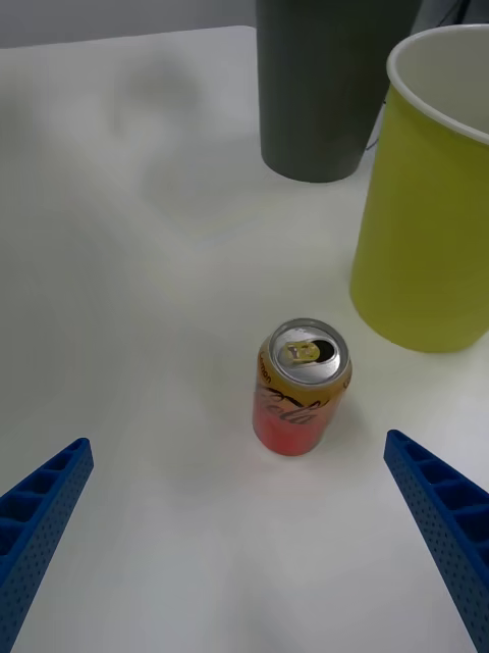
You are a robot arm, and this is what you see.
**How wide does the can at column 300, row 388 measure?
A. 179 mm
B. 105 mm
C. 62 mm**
C

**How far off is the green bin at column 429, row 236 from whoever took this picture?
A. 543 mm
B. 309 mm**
B

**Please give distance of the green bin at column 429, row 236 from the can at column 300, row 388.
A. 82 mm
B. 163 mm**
B

